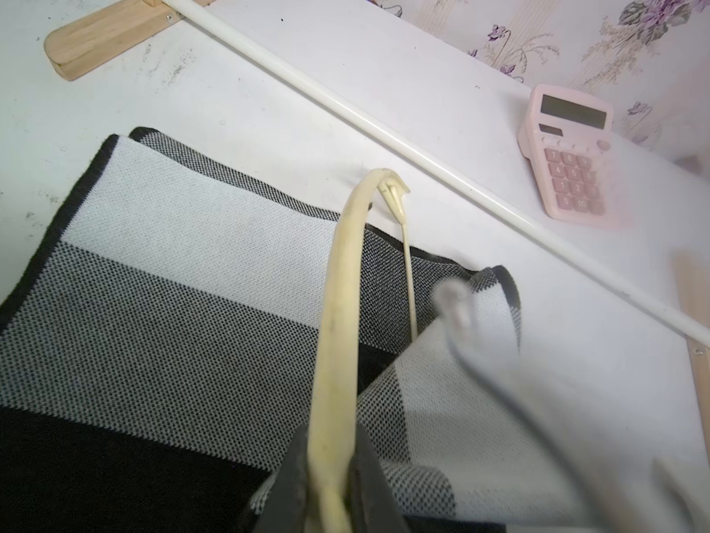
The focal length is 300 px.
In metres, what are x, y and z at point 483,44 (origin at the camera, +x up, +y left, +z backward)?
(0.294, -0.179, -0.437)

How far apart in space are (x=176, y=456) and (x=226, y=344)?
54 millimetres

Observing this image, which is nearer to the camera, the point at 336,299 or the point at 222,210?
the point at 336,299

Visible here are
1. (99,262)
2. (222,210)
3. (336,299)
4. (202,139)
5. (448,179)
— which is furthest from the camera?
(448,179)

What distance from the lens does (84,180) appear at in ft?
0.54

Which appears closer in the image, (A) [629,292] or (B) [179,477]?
(B) [179,477]

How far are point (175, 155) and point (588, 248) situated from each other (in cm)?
39.0

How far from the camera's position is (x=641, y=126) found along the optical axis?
484mm

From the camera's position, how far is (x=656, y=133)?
0.49 meters

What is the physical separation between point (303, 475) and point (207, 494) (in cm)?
10.5

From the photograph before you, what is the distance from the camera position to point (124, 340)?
0.486 feet

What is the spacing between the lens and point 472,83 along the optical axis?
1.277 feet

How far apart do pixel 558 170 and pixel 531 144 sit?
0.04 metres

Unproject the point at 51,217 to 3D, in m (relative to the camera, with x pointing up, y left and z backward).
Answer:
(0.028, 0.186, -0.166)

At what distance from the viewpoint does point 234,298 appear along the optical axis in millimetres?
177

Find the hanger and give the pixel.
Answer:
[337,300]

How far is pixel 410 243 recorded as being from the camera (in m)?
0.25

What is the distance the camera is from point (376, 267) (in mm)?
219
